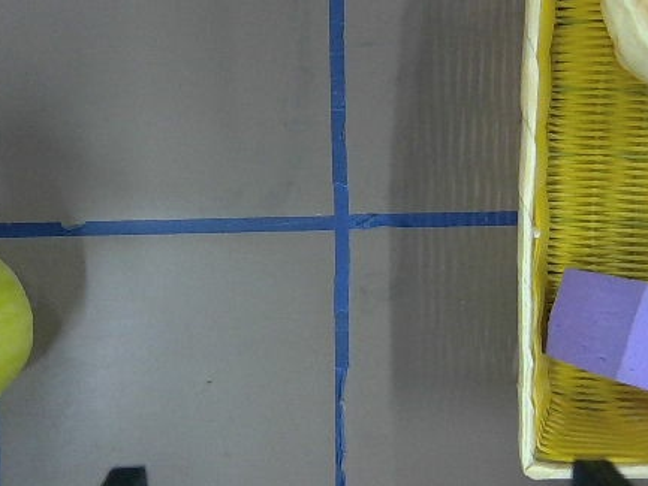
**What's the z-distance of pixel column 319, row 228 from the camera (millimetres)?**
474 millimetres.

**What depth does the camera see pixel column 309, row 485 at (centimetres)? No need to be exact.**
49 centimetres.

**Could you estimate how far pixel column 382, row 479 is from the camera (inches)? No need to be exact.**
20 inches.

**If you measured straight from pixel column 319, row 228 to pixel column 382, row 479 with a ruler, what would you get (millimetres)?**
184 millimetres.

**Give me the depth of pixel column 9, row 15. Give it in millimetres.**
447 millimetres.

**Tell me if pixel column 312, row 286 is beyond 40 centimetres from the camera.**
Yes.

